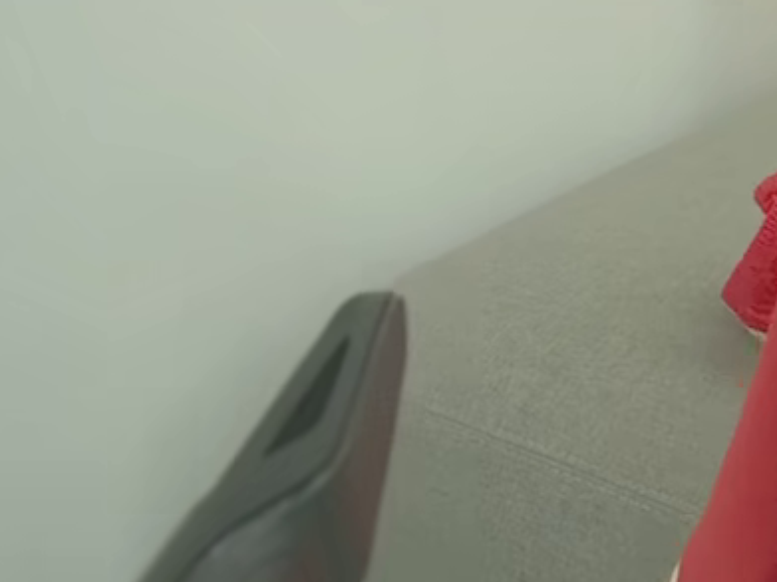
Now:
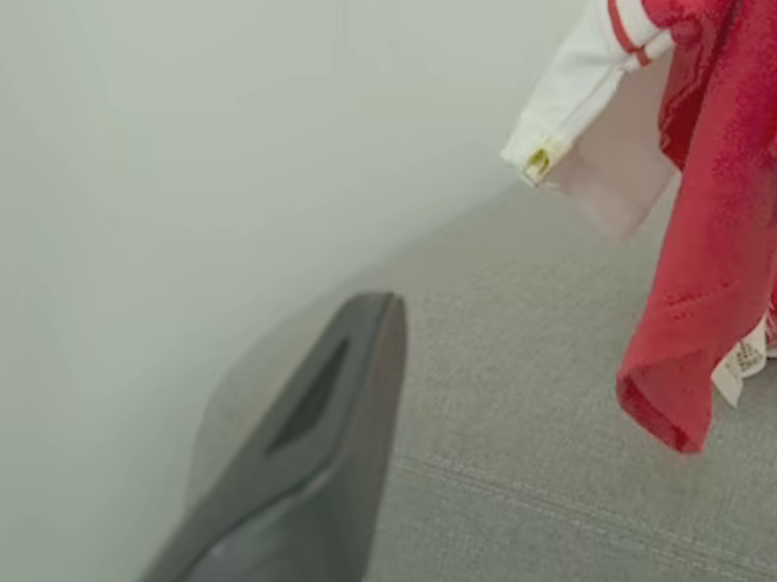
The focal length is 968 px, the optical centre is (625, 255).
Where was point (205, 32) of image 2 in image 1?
[307, 28]
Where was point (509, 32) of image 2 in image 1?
[589, 38]
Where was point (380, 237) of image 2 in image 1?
[456, 227]
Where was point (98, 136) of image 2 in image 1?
[207, 119]
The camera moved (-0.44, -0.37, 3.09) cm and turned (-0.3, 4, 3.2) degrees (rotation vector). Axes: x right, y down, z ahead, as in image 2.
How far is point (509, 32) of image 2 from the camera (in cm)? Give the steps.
In image 1: (589, 38)
Lens distortion: small
With the camera's turn undone = (589, 38) rotated by (0.3, -4, -3.2) degrees = (509, 36)
Parallax in y = 36 - 32 = 4 px, too small to triangulate
Estimated depth ~ 87.1 cm
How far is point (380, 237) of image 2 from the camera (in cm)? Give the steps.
In image 1: (456, 227)
Lens distortion: small
With the camera's turn undone = (456, 227) rotated by (0.3, -4, -3.2) degrees = (384, 233)
Parallax in x = 384 - 380 = 4 px, too small to triangulate
Estimated depth ~ 77.9 cm
